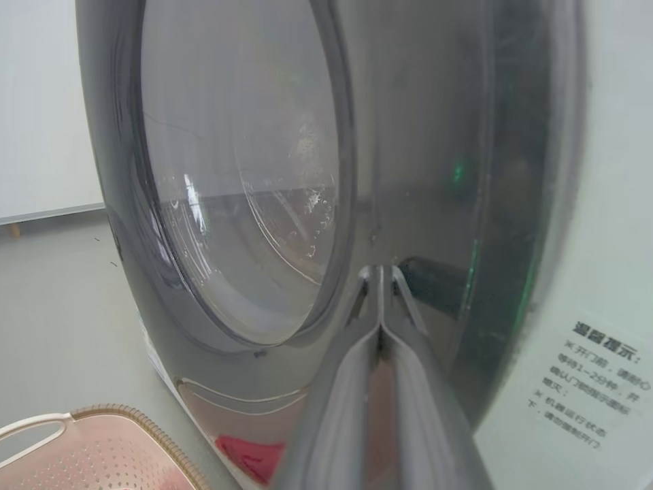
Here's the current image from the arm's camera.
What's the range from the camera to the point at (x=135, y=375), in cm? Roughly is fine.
It's 65 centimeters away.
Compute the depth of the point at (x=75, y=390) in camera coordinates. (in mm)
605 millimeters from the camera.
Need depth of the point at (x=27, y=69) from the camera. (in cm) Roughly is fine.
The camera is 88 centimeters from the point at (x=27, y=69).
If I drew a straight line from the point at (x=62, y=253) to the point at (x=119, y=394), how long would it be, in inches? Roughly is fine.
approx 23 inches
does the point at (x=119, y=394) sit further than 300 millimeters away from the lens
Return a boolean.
true
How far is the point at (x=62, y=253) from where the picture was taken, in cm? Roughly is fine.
99 centimeters.
